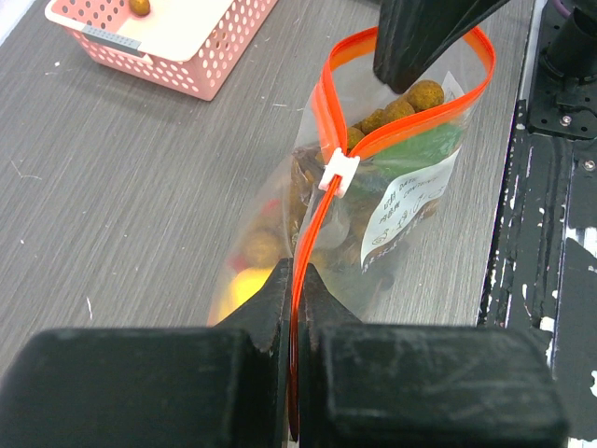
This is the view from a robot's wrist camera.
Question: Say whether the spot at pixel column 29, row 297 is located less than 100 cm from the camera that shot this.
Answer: Yes.

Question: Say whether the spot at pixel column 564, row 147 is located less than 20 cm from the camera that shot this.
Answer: No.

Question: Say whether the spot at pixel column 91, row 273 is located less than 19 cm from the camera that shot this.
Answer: No.

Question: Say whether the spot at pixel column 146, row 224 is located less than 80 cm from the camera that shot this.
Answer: Yes.

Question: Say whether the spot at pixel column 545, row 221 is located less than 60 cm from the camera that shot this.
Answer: Yes.

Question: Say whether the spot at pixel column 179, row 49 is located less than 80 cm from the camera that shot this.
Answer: Yes.

